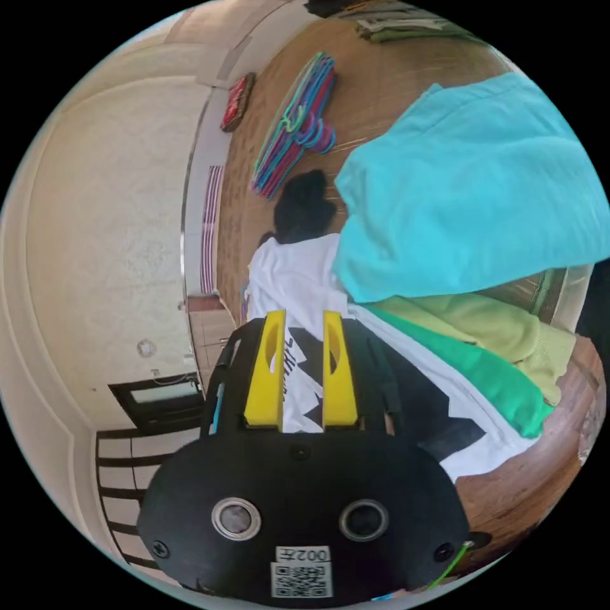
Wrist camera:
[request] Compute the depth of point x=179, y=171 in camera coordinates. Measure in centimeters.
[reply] The camera is 114.0 cm from point x=179, y=171.
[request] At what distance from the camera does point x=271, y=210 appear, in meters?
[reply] Close to 0.597 m.
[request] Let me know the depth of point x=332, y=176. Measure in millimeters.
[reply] 328 mm, roughly.
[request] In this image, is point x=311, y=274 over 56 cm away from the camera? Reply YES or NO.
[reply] NO
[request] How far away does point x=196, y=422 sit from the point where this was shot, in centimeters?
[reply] Close to 229.2 cm.
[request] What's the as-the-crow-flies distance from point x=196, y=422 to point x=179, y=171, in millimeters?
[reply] 3450 mm or so.
